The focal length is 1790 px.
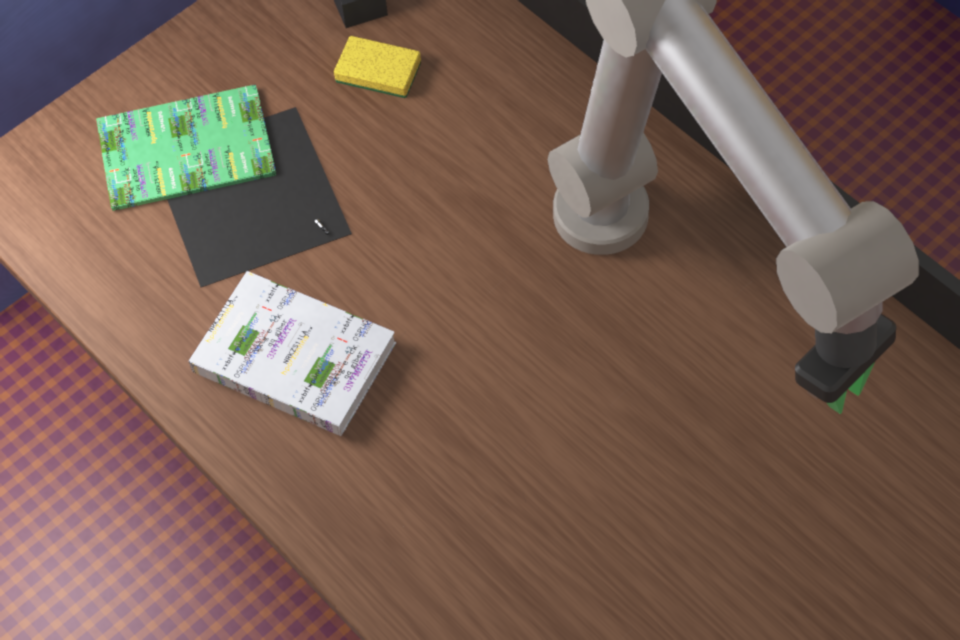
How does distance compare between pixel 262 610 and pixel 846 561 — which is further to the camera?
pixel 262 610

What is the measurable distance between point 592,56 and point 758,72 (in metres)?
0.84

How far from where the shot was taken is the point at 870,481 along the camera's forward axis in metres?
2.36

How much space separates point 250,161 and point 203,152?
0.07 meters

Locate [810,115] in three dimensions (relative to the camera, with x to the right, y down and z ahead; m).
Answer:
(0.631, -0.391, 3.422)

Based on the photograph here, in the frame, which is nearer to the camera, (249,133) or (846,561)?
(846,561)

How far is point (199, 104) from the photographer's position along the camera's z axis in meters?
2.71

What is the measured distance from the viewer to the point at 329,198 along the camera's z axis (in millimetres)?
2625

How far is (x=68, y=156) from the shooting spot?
105.66 inches

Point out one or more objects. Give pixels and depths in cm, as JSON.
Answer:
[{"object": "sponge", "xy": [377, 67], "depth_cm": 271.4}]

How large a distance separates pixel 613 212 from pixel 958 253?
100.1 centimetres

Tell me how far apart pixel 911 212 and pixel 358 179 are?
1.18 metres

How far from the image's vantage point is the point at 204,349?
2.47 m

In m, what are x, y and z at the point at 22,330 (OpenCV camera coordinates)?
(-0.829, 0.019, 3.245)

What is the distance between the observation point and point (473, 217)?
2.60m

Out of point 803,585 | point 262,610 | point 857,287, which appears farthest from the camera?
point 262,610

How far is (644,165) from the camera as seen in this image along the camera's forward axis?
96.52 inches

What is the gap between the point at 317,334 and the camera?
247.5 cm
